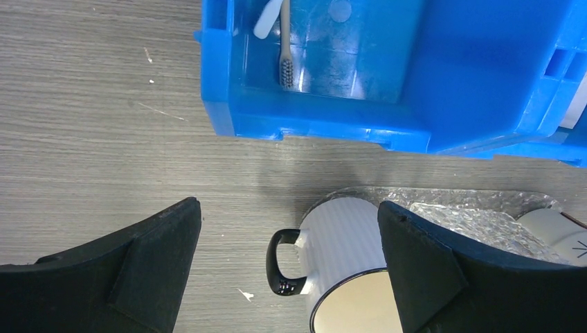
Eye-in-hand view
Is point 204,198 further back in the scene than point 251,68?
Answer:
Yes.
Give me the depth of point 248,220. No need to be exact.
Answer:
Approx. 0.28m.
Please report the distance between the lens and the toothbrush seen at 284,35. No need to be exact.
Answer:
Approx. 0.20m.
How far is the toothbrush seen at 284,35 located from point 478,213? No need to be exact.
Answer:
Approx. 0.25m.
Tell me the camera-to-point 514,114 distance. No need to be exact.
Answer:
Approx. 0.14m.
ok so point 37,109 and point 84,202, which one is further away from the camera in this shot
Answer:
Point 84,202.
